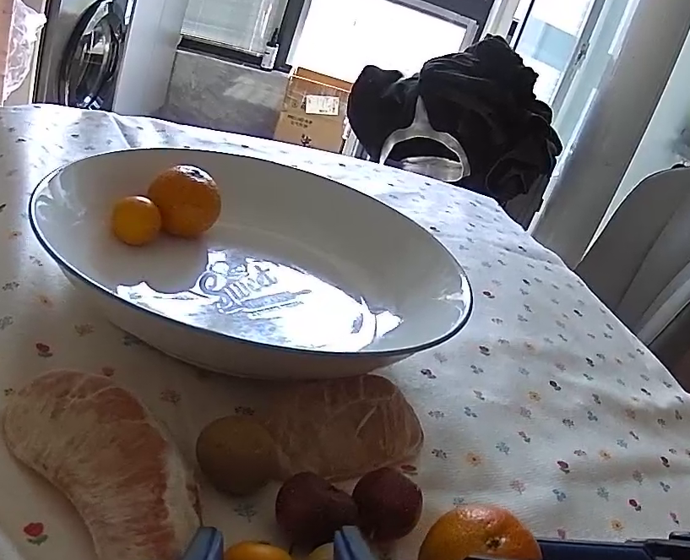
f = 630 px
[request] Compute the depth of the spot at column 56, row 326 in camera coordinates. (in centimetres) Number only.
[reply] 24.1
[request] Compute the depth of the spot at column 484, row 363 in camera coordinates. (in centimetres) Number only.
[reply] 33.2
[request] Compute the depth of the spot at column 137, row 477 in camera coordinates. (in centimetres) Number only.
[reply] 17.2
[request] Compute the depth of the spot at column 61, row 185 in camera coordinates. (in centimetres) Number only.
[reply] 27.9
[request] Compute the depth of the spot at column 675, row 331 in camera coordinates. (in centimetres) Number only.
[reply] 91.5
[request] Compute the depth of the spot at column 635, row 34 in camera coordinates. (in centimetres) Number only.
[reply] 117.4
